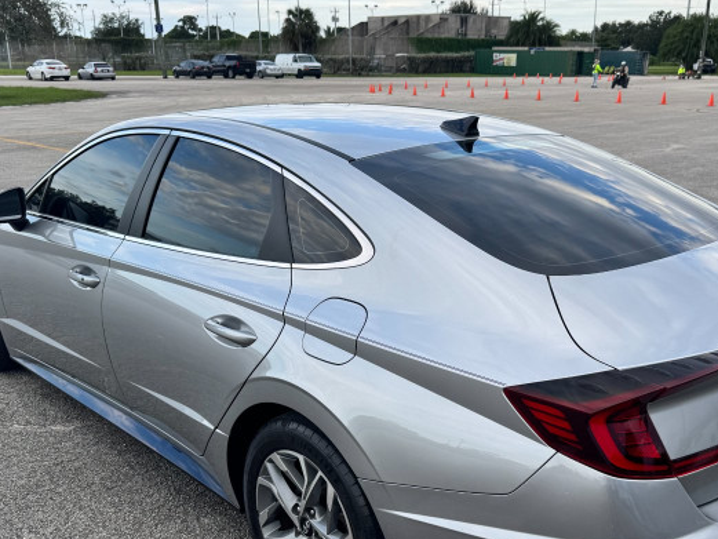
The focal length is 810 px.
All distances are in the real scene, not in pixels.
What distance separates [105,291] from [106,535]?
0.96m

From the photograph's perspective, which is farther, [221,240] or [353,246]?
[221,240]

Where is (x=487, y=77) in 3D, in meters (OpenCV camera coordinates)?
(10.37, -15.39, 66.20)

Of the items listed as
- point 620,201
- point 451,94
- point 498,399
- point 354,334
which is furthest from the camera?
point 451,94

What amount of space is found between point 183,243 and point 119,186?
2.14ft

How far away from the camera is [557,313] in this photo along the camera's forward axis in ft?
6.70

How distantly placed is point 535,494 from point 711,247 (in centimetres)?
112

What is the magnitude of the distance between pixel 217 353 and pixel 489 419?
111 centimetres

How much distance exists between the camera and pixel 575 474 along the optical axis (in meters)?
1.82

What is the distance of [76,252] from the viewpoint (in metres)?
3.56

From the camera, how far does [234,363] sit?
2.64 m

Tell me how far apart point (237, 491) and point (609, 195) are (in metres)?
1.68

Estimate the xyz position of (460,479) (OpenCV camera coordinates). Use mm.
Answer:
(253, 519, 1977)

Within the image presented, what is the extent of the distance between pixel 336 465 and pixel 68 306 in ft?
6.14

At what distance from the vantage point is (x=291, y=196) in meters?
2.73

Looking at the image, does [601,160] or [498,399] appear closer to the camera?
[498,399]

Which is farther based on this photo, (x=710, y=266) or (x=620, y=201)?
(x=620, y=201)

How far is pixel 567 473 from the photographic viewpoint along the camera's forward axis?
72.1 inches

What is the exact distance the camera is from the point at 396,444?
210 centimetres

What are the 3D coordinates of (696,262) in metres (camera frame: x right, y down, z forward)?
(1.00, -0.02, 2.37)

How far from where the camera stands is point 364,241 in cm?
244

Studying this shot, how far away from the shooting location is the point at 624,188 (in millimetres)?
2955

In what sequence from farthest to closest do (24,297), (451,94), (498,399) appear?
1. (451,94)
2. (24,297)
3. (498,399)
